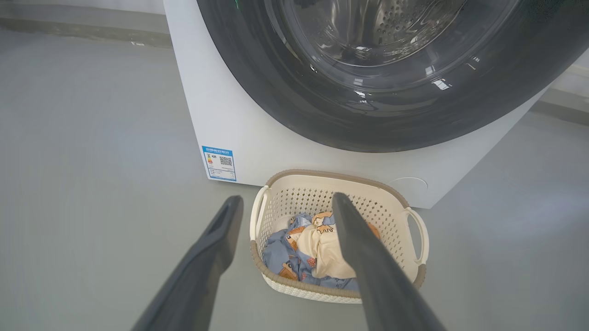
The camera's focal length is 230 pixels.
Q: Quick one: is the blue label sticker under 15cm wide?
A: Yes.
